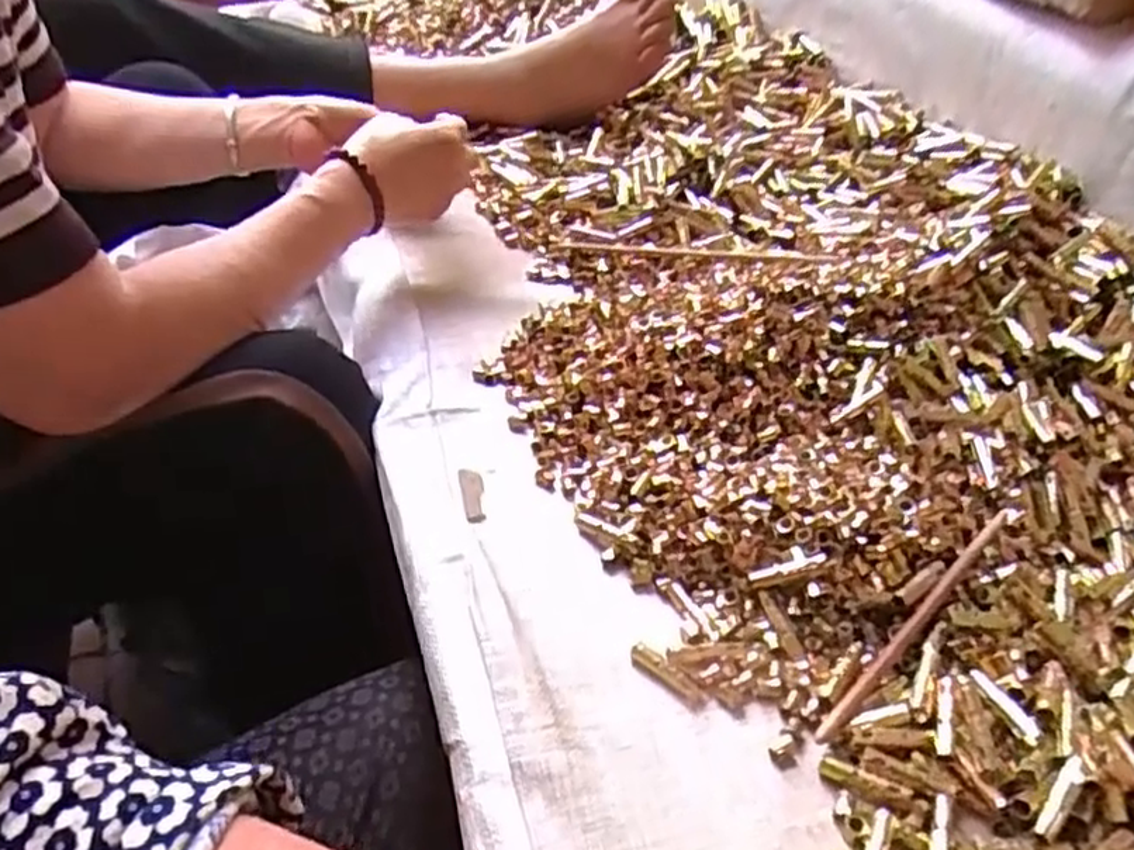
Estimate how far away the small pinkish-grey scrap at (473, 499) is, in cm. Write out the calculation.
Edges: (468, 469), (478, 523)
Real size ≈ 3.2 cm
Size in pixels = √((478 − 468)² + (523 − 469)²) = 55 px
Focal length ≈ 900 px
Depth = focal length × real size / size in pixels = 900 × 3.2 / 55 = 52.4 cm
